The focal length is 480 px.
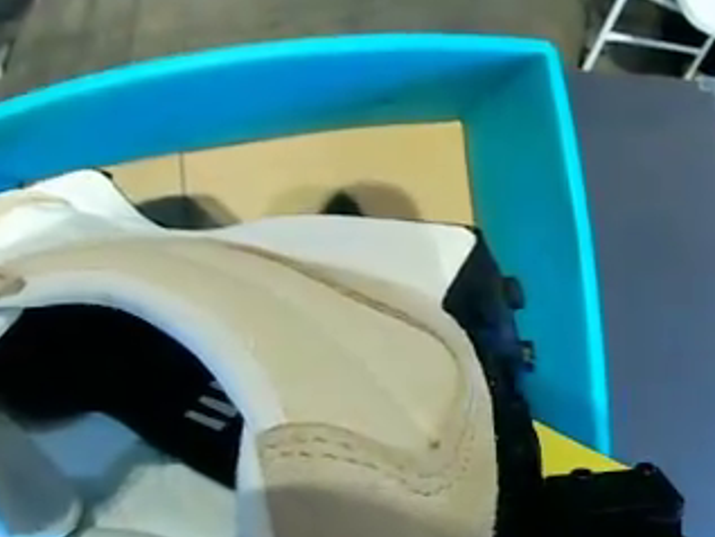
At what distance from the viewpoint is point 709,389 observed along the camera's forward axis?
1.269 feet

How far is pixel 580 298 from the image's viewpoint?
0.723 feet

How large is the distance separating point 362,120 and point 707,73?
1587 mm

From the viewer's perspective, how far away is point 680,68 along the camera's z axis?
1212mm

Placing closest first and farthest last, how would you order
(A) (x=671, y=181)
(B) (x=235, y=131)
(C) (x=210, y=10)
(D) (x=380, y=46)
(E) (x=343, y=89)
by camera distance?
(D) (x=380, y=46), (E) (x=343, y=89), (B) (x=235, y=131), (A) (x=671, y=181), (C) (x=210, y=10)

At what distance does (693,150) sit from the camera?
38.2 cm

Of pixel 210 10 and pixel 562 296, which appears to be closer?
pixel 562 296

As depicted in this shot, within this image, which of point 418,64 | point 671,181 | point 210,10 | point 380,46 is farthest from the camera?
point 210,10

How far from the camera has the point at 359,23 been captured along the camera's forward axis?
1.102 m

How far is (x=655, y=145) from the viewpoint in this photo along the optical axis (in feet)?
1.233

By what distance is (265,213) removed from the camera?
13.06 inches

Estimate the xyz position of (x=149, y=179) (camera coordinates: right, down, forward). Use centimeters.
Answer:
(-15.4, -6.1, 32.0)

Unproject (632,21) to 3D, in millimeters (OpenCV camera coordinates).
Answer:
(856, -822, 1205)

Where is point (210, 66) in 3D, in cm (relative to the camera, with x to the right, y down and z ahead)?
(-7.0, -8.8, 19.4)

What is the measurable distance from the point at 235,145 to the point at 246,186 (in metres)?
0.031

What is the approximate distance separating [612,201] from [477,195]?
0.455 ft

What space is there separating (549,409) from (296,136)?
0.830ft

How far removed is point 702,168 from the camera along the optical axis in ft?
1.258

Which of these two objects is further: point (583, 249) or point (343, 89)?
point (343, 89)

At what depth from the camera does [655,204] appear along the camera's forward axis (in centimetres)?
37.6

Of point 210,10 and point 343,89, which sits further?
point 210,10

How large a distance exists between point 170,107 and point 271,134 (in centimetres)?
9.7

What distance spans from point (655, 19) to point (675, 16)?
117 mm
